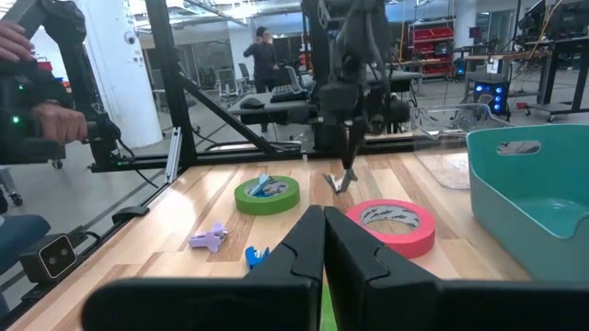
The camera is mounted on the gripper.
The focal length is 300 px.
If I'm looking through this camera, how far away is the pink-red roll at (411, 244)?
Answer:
Close to 14.2 inches.
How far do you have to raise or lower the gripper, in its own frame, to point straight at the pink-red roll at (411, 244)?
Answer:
It's 6.2 inches down in the gripper's frame.
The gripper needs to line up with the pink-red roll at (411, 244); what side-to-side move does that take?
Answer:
It's 5.1 inches to the right.
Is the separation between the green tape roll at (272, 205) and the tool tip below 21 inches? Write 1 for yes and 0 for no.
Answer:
1
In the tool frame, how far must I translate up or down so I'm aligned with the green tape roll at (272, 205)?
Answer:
You'd move 7.2 inches down.
